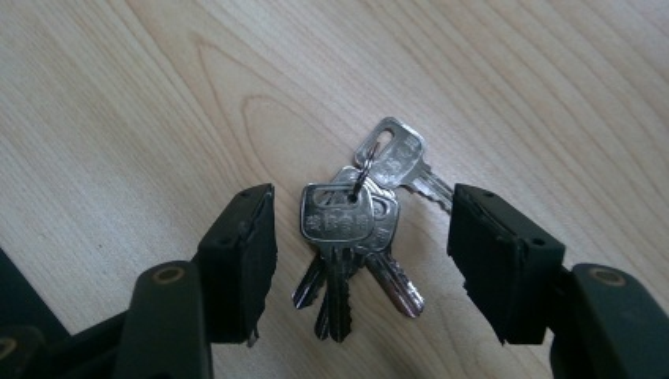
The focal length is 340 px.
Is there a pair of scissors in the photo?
No, there are no scissors in view.

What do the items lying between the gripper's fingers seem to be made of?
They seem to be made of metal.

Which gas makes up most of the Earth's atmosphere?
Nitrogen makes up most of the Earth's atmosphere.

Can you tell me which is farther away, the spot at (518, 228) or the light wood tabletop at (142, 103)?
the light wood tabletop at (142, 103)

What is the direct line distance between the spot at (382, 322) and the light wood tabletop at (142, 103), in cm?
11.7 cm

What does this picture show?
A bunch of silver keys on a small ring lies on a light wood-grain surface between two black gripper fingers.

